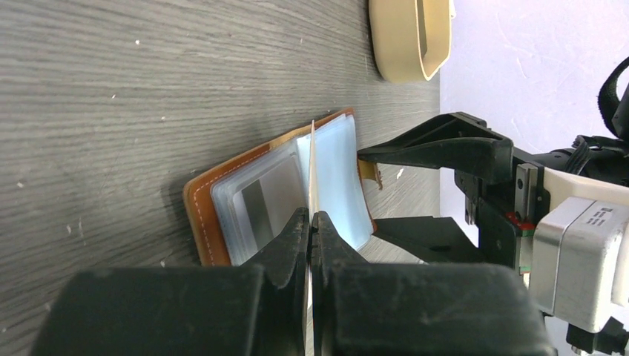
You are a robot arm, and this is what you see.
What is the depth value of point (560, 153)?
Approximately 8.1 in

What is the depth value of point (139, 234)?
Approximately 4.3 in

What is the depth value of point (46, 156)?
Approximately 3.4 in

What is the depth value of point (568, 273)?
Approximately 4.7 in

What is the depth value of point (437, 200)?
Approximately 24.0 in

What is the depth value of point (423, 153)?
Approximately 8.3 in

